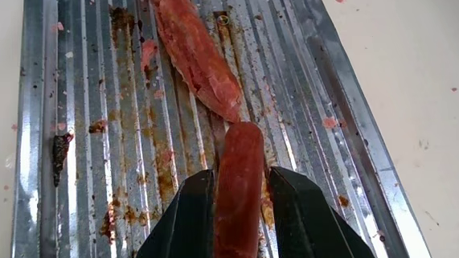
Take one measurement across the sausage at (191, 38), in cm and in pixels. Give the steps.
Actual span ≈ 2.2 cm
Opposite edges: (167, 52), (206, 30)
Span in the image = √((206 − 167)² + (52 − 30)²) = 45 px
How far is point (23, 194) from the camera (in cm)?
11.6
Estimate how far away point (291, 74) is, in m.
0.17
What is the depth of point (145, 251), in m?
0.07
